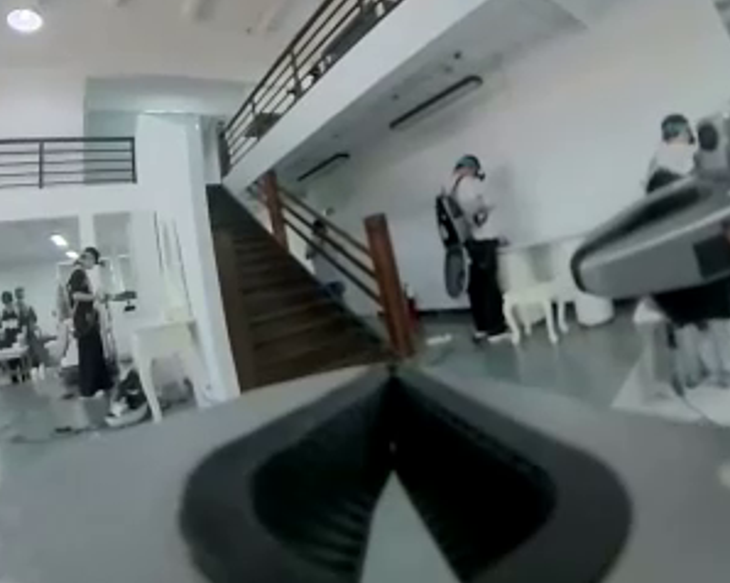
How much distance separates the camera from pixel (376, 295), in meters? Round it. 3.61 meters
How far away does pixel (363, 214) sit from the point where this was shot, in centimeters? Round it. 518 centimeters
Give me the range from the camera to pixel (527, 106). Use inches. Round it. 120 inches
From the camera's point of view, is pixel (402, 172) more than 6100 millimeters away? no
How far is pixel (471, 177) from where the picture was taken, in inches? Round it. 123 inches
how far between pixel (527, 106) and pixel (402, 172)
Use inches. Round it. 71 inches
